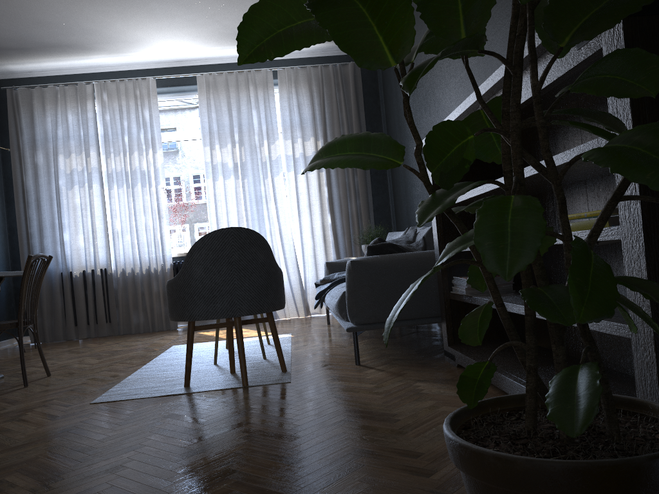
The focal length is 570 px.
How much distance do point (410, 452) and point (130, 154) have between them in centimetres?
537

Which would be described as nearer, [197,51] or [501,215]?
[501,215]

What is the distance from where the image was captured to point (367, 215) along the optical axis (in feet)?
20.9

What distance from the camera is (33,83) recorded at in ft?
20.9

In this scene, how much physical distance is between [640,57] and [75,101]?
20.9 feet

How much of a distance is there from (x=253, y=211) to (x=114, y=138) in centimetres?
169

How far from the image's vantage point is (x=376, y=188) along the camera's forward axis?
260 inches

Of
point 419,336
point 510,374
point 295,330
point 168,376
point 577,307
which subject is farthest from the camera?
point 295,330

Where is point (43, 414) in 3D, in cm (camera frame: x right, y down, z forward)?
(-135, 75, 270)

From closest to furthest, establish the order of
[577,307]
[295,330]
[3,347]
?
[577,307] → [295,330] → [3,347]

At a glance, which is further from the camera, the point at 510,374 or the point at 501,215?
the point at 510,374

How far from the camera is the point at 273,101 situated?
6359 mm

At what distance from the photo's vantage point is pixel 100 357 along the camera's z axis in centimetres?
452

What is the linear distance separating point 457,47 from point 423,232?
2870 millimetres

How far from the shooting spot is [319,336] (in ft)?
15.0

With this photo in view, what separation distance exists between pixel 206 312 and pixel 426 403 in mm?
1226

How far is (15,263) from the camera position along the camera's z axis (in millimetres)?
6319

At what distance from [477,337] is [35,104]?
6418mm

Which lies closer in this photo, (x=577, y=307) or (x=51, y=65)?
(x=577, y=307)

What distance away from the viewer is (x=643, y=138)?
70cm

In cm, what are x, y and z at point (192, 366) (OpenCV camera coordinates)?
(-88, 71, 367)

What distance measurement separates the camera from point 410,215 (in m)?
5.58

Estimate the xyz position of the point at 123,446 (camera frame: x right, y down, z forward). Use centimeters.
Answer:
(-75, 69, 206)
